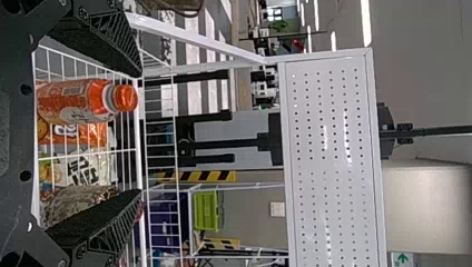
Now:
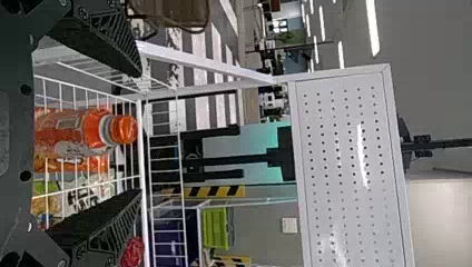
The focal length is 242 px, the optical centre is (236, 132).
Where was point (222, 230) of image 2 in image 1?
[212, 213]
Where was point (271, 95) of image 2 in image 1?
[263, 83]
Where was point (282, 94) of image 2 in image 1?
[274, 83]
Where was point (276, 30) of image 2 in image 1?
[270, 18]
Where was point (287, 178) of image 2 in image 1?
[276, 163]
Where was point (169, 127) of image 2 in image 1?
[161, 111]
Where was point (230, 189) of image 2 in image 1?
[221, 174]
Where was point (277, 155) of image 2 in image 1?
[267, 140]
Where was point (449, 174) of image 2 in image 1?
[429, 162]
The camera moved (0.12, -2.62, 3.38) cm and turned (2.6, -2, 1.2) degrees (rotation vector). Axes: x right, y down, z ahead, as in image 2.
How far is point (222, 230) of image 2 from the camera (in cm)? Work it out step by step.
Match in image 1: (212, 213)
Lens distortion: small
Without the rotation = (212, 213) rotated by (-2.6, 2, -1.2) degrees = (222, 226)
Parallax in y = 226 - 230 = -4 px, too small to triangulate
Depth by eye ≈ 186.9 cm
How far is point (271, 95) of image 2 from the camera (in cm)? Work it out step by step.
Match in image 1: (263, 83)
Lens distortion: small
Without the rotation = (263, 83) rotated by (-2.6, 2, -1.2) degrees = (270, 94)
Parallax in x = 270 - 271 = -1 px, too small to triangulate
Depth by eye ≈ 647.2 cm
